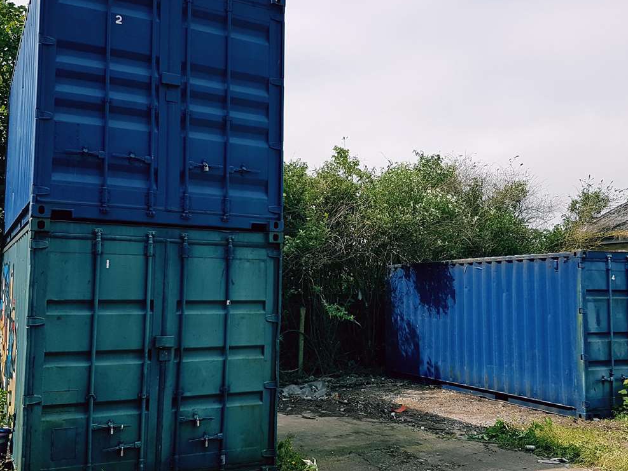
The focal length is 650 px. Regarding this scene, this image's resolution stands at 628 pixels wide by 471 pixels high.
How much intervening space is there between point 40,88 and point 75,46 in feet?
1.76

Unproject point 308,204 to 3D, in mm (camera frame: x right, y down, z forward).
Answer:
(-114, -680, 14547)

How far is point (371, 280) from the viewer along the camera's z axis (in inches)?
594

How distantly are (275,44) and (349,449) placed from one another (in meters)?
4.79

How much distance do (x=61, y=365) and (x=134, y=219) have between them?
144 cm

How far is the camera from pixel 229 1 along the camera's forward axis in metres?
6.78

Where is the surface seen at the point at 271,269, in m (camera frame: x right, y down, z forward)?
(-0.43, 0.35, 6.81)

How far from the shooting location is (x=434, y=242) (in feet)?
48.9

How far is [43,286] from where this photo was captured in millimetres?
5897

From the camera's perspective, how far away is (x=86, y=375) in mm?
5993

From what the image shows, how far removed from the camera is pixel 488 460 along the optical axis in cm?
734

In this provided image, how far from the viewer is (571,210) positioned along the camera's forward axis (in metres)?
20.0

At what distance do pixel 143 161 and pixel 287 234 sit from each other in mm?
7698

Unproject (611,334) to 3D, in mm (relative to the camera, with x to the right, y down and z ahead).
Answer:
(4531, 1507, 9586)

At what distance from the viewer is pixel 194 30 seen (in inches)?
262

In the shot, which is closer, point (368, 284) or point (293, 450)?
point (293, 450)

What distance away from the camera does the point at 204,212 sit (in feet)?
21.4

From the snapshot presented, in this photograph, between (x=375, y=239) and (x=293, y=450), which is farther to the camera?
(x=375, y=239)

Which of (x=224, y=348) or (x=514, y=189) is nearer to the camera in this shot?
(x=224, y=348)

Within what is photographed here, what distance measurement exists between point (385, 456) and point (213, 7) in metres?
5.27

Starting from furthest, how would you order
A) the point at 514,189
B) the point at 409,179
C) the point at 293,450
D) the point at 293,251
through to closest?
the point at 514,189 → the point at 409,179 → the point at 293,251 → the point at 293,450

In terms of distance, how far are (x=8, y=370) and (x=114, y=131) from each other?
10.1 feet

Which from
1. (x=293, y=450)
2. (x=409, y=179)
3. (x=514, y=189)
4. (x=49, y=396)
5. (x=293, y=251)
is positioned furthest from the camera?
(x=514, y=189)
